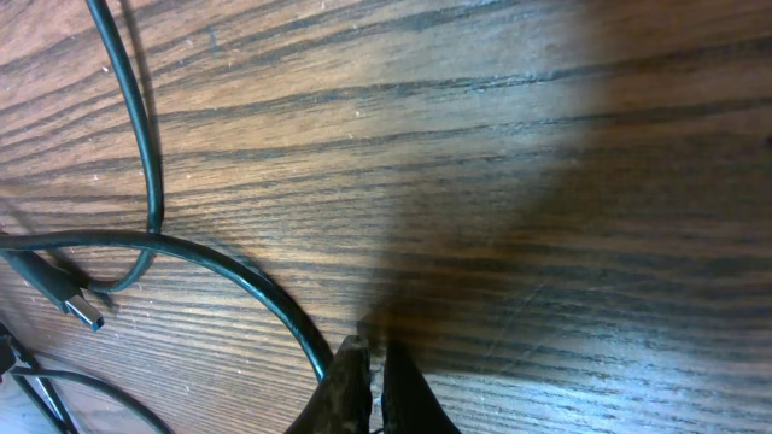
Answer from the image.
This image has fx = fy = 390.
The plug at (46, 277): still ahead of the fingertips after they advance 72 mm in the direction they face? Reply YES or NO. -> NO
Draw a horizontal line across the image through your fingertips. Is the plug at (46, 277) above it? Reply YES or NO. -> YES.
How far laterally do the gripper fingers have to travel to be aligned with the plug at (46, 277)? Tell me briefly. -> From here, 125 mm to the left.
